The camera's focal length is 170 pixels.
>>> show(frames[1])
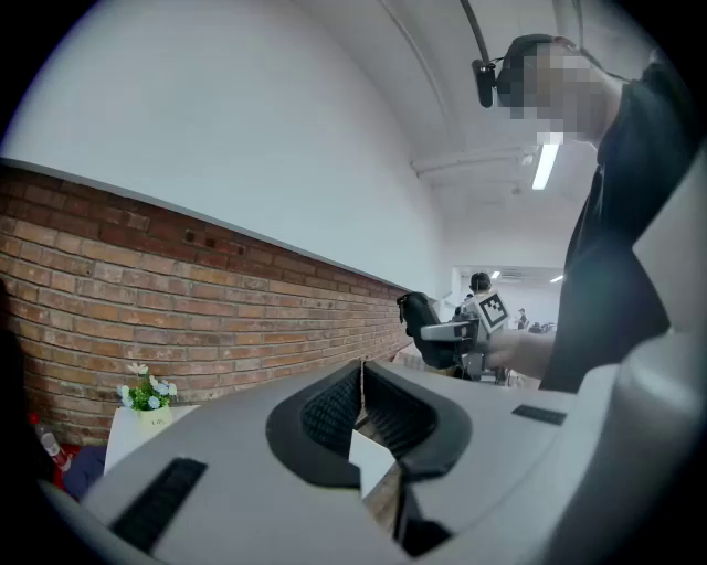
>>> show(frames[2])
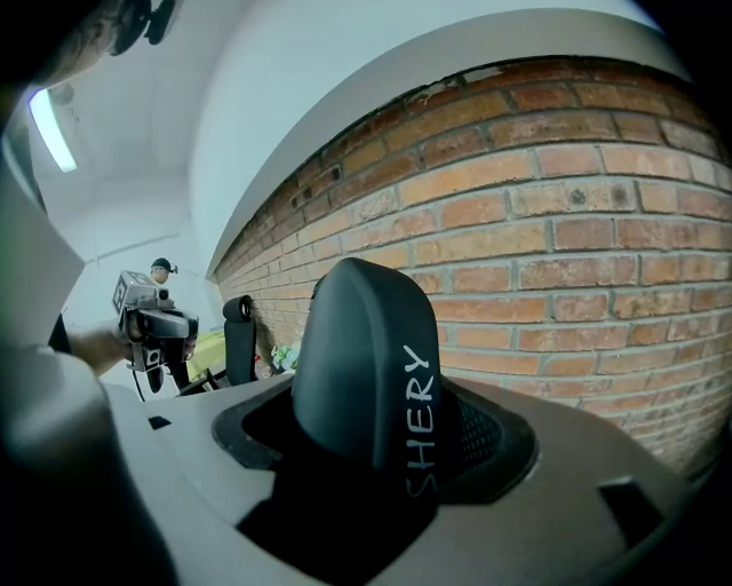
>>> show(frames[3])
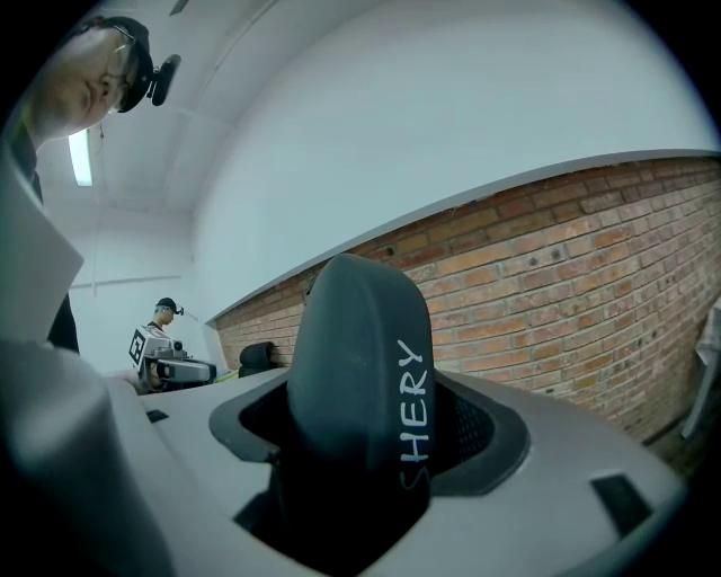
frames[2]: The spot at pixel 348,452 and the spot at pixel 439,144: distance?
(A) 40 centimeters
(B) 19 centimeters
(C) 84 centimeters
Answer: A
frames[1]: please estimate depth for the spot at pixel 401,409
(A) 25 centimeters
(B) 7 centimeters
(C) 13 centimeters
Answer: B
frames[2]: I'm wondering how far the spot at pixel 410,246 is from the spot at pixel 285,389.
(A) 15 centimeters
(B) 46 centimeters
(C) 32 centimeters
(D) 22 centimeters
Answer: C
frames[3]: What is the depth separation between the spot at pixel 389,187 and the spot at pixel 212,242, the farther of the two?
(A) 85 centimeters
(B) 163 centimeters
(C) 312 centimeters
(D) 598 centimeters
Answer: A
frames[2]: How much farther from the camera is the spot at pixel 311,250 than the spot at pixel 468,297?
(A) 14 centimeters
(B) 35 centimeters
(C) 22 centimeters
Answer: C
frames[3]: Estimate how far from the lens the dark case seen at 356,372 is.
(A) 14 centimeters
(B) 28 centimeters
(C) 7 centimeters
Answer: C
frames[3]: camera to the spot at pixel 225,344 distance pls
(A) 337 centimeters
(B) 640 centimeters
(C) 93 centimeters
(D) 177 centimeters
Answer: D
